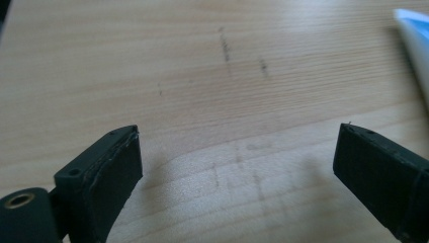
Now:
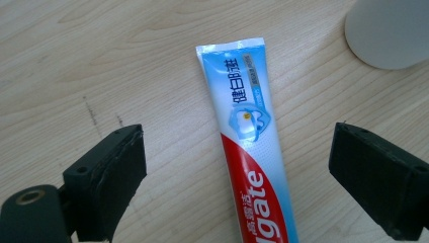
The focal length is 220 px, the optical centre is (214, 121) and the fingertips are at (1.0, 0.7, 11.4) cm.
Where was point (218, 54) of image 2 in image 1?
[426, 23]
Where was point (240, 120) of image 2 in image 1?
out of view
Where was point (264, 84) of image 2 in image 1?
out of view
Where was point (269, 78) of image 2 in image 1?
out of view
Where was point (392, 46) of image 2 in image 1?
out of view
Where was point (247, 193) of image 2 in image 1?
out of view
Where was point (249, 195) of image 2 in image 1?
out of view
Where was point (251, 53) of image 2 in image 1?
out of view
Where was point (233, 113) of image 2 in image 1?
out of view
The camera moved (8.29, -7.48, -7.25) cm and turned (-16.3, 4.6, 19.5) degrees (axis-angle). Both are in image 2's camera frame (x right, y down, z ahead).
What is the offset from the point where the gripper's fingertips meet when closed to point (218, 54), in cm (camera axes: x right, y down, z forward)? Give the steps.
Same point in image 1: (426, 23)
Lens distortion: small
With the camera's turn undone = (426, 23) rotated by (16.3, -4.6, -19.5) degrees = (378, -133)
Parallax in y = -133 - 54 = -187 px
Pixels from centre = -133 - 121 = -254 px
Depth = (focal length * move down - pixels from centre * move ahead) / parallax = (220 * (-7.48) - (-254) * (-7.25)) / (-187) = (-1645.6 - 1841.5) / (-187) = -3487.1 / (-187) = 18.6 cm
Right of the camera = (x - centre x) * depth / focal length = (218 - 214) * 18.6 / 220 = 0.3 cm
Down from the camera = (y - centre y) * depth / focal length = (54 - 121) * 18.6 / 220 = -5.7 cm
From the fingertips = (right, down, depth) - fingertips = (0.3, -5.7, 18.6) - (1.0, 0.7, 11.4) = (-0.7, -6.4, 7.2) cm
Between the fingers? no
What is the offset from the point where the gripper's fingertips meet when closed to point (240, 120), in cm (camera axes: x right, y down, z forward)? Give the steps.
Same point in image 1: out of view, so can't triangulate
Estimated depth: about 15.9 cm
Right of the camera = (x - centre x) * depth / focal length = (240 - 214) * 15.9 / 220 = 1.9 cm
Down from the camera = (y - centre y) * depth / focal length = (120 - 121) * 15.9 / 220 = -0.1 cm
From the fingertips = (right, down, depth) - fingertips = (1.9, -0.1, 15.9) - (1.0, 0.7, 11.4) = (0.9, -0.8, 4.5) cm
Between the fingers? no
